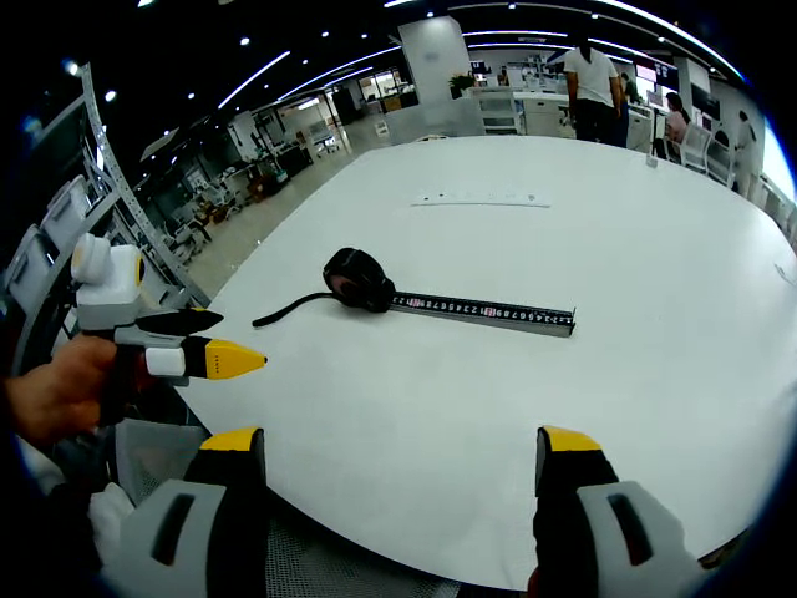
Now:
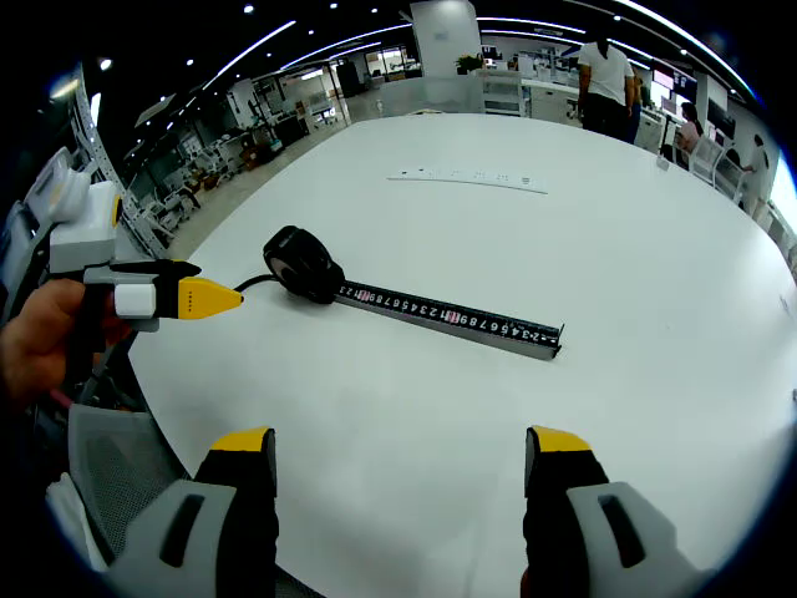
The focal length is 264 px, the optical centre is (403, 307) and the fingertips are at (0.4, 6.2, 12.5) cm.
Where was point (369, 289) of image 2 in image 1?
[419, 297]
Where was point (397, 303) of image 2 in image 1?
[444, 306]
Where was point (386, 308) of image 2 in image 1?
[435, 310]
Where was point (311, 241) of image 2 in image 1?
[369, 259]
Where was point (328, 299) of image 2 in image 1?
[383, 308]
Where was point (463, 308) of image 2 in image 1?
[497, 304]
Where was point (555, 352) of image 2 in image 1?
[571, 330]
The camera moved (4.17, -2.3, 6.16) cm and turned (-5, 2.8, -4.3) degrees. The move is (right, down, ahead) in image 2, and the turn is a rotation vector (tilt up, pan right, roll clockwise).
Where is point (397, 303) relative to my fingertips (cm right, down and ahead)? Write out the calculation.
Same point in image 1: (444, 306)
Lens distortion: small
With the camera's turn undone = (444, 306) rotated by (5, -2.8, 4.3) degrees = (432, 286)
Shift in x = 432 − 397 = 35 px
Pixels from centre = 432 − 403 = 29 px
Depth = (focal length × move right − pixels from centre × move ahead) ÷ shift = (264 × 4.17 − 29 × 6.16) ÷ 35 = (1100.88 − 178.64) ÷ 35 = 922.24 ÷ 35 = 26.3 cm
Right of the camera = (x − centre x) × depth ÷ focal length = (397 − 403) × 26.3 ÷ 264 = -0.6 cm
Down from the camera = (y − centre y) × depth ÷ focal length = (303 − 307) × 26.3 ÷ 264 = -0.4 cm
From the fingertips = (right, down, depth) − fingertips = (-0.6, -0.4, 26.3) − (0.4, 6.2, 12.5) = (-1.0, -6.6, 13.8) cm
Between the fingers? no
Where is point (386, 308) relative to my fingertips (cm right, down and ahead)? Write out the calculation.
Same point in image 1: (435, 310)
Lens distortion: small
With the camera's turn undone = (435, 310) rotated by (5, -2.8, 4.3) degrees = (423, 289)
Shift in x = 423 − 386 = 37 px
Pixels from centre = 423 − 403 = 20 px
Depth = (focal length × move right − pixels from centre × move ahead) ÷ shift = (264 × 4.17 − 20 × 6.16) ÷ 37 = (1100.88 − 123.2) ÷ 37 = 977.68 ÷ 37 = 26.4 cm
Right of the camera = (x − centre x) × depth ÷ focal length = (386 − 403) × 26.4 ÷ 264 = -1.7 cm
Down from the camera = (y − centre y) × depth ÷ focal length = (308 − 307) × 26.4 ÷ 264 = 0.1 cm
From the fingertips = (right, down, depth) − fingertips = (-1.7, 0.1, 26.4) − (0.4, 6.2, 12.5) = (-2.1, -6.1, 13.9) cm
Between the fingers? no
